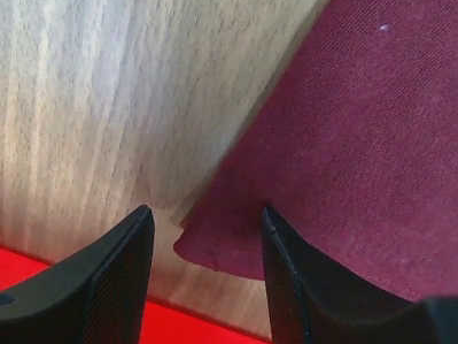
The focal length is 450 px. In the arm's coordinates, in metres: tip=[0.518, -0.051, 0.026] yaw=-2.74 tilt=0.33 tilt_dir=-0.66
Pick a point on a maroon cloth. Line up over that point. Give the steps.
Maroon cloth: pixel (418, 139)
Spot straight below the gripper: (206, 206)
Error right in the image ≈ 0.063 m
Error up in the image ≈ 0.032 m
Image right, in the arm's axes = (cos(yaw), sin(yaw)) = (cos(-2.74), sin(-2.74)) = (-0.920, -0.391)
Image up, in the arm's axes = (-sin(yaw), cos(yaw)) = (0.391, -0.920)
Move = error right · image right + error up · image up = 0.063 · (-0.920, -0.391) + 0.032 · (0.391, -0.920) = (-0.045, -0.054) m
New position = tip + move = (0.518, -0.051) + (-0.045, -0.054) = (0.473, -0.105) m
Length of the move = √((-0.045)² + (-0.054)²) = 0.070 m
Lined up before moving (within 0.02 m)? 0.070 ≥ 0.02, so no
